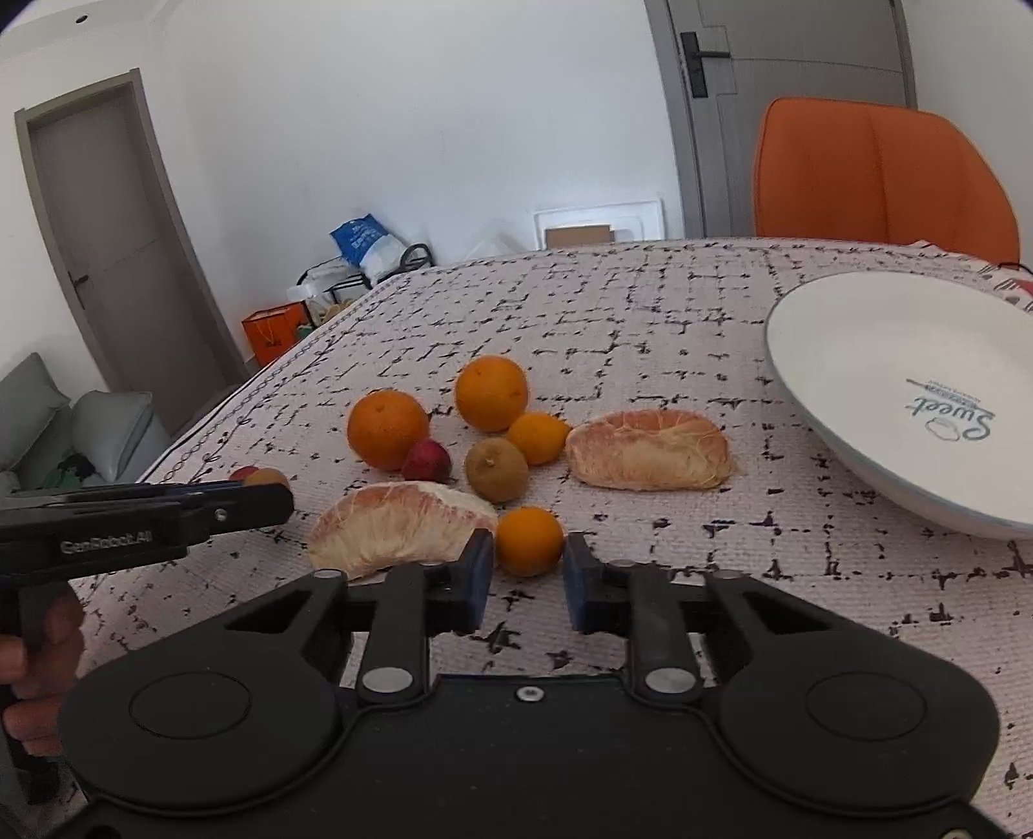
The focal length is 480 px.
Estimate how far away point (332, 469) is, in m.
0.252
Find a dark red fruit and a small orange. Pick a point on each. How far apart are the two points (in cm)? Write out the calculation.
Dark red fruit: at (427, 460), depth ~ 20.8 cm
Small orange: at (528, 539), depth ~ 15.8 cm
Offset across the image ~ 5.0 cm
Depth offset = 20.8 - 15.8 = 5.0 cm
Distance = sqrt(offset across the image**2 + depth offset**2) = sqrt(5.0**2 + 5.0**2) = 7.1 cm
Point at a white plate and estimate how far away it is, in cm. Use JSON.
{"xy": [859, 388], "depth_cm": 19.7}
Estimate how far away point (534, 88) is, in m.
1.363
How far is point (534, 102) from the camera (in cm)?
139.7
